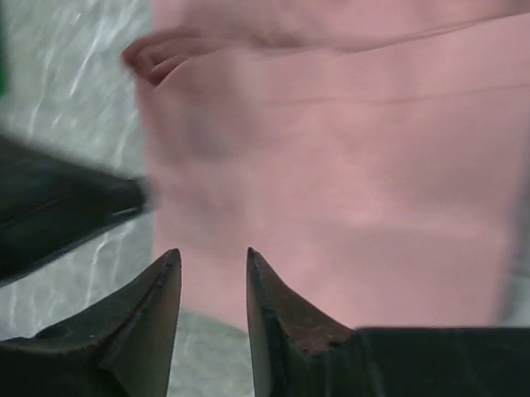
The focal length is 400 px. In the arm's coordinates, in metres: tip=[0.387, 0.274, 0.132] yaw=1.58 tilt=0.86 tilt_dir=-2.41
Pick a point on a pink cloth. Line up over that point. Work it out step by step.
Pink cloth: pixel (341, 117)
Spot straight below the gripper: (325, 204)
Gap right in the image ≈ 0.007 m
Gap up in the image ≈ 0.048 m
Image right, in the arm's axes = (cos(yaw), sin(yaw)) = (cos(1.58), sin(1.58)) = (-0.009, 1.000)
Image up, in the arm's axes = (-sin(yaw), cos(yaw)) = (-1.000, -0.009)
Move = gap right × image right + gap up × image up = 0.007 × (-0.009, 1.000) + 0.048 × (-1.000, -0.009) = (-0.048, 0.007) m
New position = tip + move = (0.387, 0.274) + (-0.048, 0.007) = (0.339, 0.281) m
Distance to move = √((-0.048)² + 0.007²) = 0.049 m
Already lined up (within 0.02 m)? 0.049 ≥ 0.02, so no
